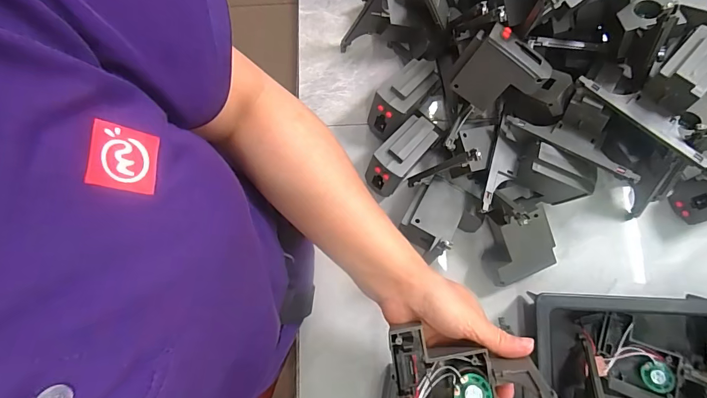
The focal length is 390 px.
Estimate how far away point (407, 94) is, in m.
0.447
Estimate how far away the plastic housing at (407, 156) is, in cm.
45.7
